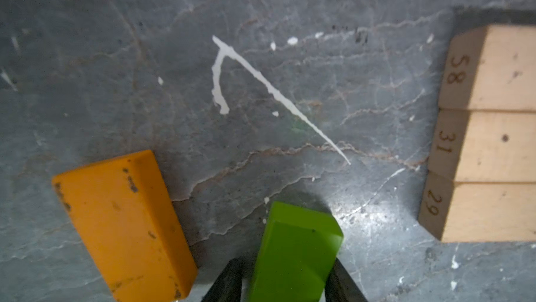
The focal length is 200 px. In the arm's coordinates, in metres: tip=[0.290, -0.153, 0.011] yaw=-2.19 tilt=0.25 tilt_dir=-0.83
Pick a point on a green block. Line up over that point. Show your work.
Green block: pixel (302, 236)
Going straight down, the gripper lands at: (281, 273)
Offset right in the picture ≈ 0.007 m
Offset up in the picture ≈ 0.027 m
Picture right, in the arm's axes = (cos(yaw), sin(yaw)) = (cos(-2.19), sin(-2.19)) = (-0.580, -0.814)
Picture up, in the arm's axes = (-sin(yaw), cos(yaw)) = (0.814, -0.580)
Move = offset right * picture right + offset up * picture up = 0.007 * (-0.580, -0.814) + 0.027 * (0.814, -0.580) = (0.018, -0.021) m
New position = tip + move = (0.290, -0.153) + (0.018, -0.021) = (0.308, -0.174) m
Distance to move = sqrt(0.018^2 + (-0.021)^2) = 0.028 m
Lined up already (within 0.02 m)? 0.028 >= 0.02, so no
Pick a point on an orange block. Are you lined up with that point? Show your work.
Orange block: pixel (121, 230)
Going straight down, the gripper lands at: (281, 273)
Offset right in the picture ≈ -0.059 m
Offset up in the picture ≈ 0.031 m
Picture right, in the arm's axes = (cos(yaw), sin(yaw)) = (cos(-2.19), sin(-2.19)) = (-0.580, -0.814)
Picture up, in the arm's axes = (-sin(yaw), cos(yaw)) = (0.814, -0.580)
Move = offset right * picture right + offset up * picture up = -0.059 * (-0.580, -0.814) + 0.031 * (0.814, -0.580) = (0.059, 0.030) m
New position = tip + move = (0.290, -0.153) + (0.059, 0.030) = (0.349, -0.123) m
Distance to move = sqrt(0.059^2 + 0.030^2) = 0.066 m
Lined up (within 0.02 m)? 0.066 >= 0.02, so no
